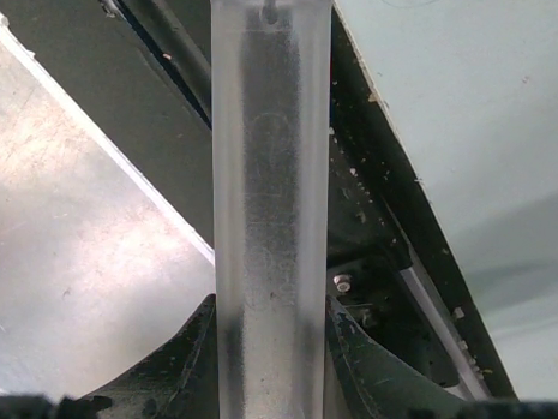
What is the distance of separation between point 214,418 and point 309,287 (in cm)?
3.5

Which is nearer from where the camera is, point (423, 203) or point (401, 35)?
point (401, 35)

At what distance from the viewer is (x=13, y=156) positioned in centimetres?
32.4

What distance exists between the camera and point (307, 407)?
4.80 inches

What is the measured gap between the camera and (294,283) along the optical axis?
11.7cm

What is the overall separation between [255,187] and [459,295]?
347mm

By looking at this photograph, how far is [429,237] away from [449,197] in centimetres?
5.0

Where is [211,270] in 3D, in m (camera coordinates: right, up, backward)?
(-0.051, -0.046, -0.388)

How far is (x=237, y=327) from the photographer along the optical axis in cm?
11.9

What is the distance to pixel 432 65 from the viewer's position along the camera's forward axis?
10.70 inches

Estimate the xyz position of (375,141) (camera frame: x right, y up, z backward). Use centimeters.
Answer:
(5.9, 4.2, -32.4)

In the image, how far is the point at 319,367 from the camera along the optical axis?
12.4 cm

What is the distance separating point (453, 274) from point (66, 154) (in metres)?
0.289

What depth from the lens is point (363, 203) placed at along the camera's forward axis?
1.102 ft

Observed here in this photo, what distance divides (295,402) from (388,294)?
28.0cm

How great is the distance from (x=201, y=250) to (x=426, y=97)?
0.186 metres

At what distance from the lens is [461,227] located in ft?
1.145

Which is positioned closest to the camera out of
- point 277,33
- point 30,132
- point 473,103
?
point 277,33

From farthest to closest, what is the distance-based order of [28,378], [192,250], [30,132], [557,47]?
[28,378] → [192,250] → [30,132] → [557,47]

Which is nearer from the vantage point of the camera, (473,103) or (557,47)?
(557,47)

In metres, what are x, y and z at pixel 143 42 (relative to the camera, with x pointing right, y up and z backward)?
(-0.069, 0.084, -0.267)

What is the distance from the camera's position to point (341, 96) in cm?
30.5

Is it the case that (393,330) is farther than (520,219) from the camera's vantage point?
Yes
